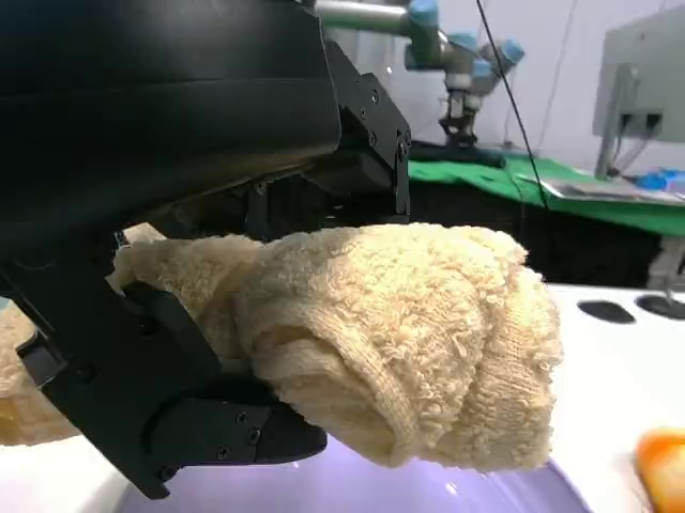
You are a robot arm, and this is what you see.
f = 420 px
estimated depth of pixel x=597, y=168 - 53.9 inches.
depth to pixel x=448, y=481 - 8.2 inches.
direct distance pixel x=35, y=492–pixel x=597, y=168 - 61.9 inches.
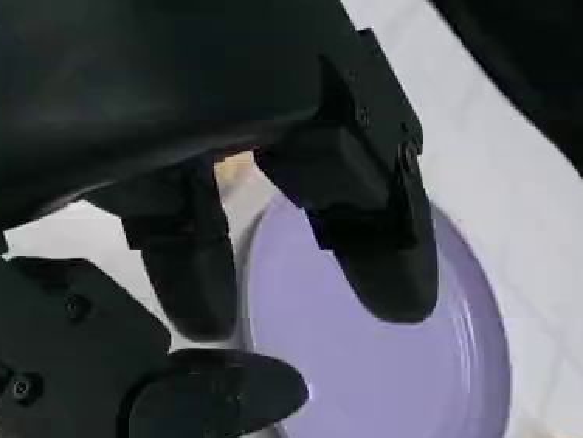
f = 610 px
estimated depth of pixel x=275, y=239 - 12.6 inches.
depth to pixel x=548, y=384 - 16.7 inches.
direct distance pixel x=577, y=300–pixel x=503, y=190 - 4.5 inches.
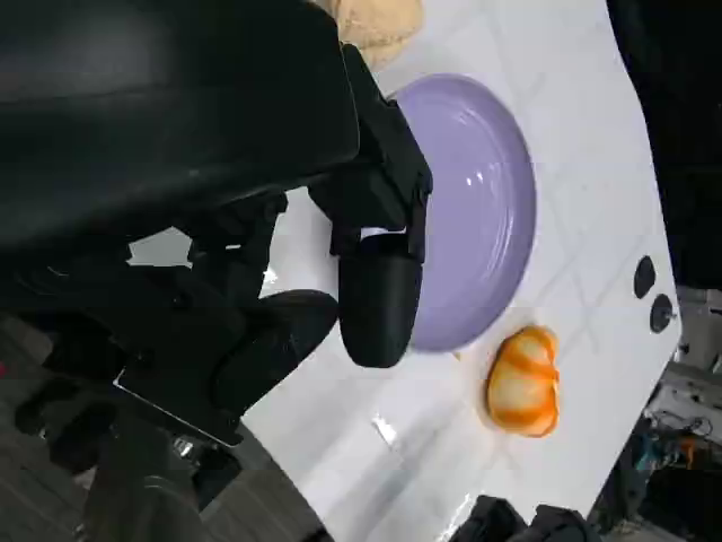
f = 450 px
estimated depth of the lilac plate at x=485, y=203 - 14.1 inches.
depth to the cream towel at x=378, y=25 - 9.1 inches.
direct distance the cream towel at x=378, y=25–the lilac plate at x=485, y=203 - 6.8 inches.
